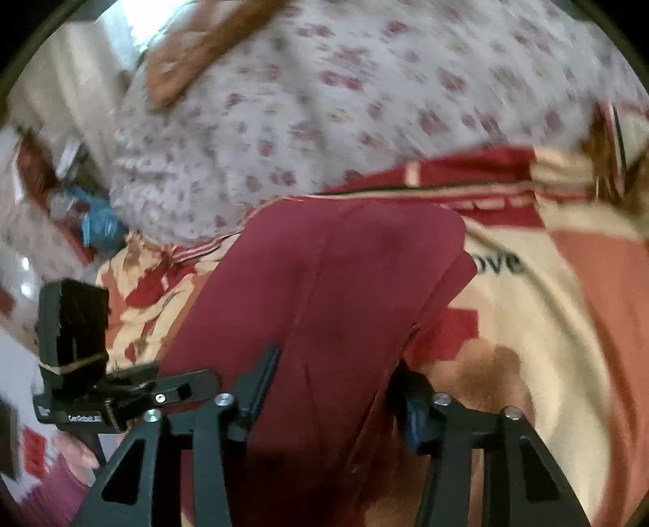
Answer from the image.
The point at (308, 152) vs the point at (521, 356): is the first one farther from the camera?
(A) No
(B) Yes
B
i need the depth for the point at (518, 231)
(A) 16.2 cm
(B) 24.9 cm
A
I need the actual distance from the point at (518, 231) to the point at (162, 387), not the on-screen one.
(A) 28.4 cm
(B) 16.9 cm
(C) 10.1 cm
A
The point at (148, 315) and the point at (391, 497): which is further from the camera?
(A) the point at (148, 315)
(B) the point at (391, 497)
A
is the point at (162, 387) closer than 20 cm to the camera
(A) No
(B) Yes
B
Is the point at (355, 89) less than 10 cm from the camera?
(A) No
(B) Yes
A
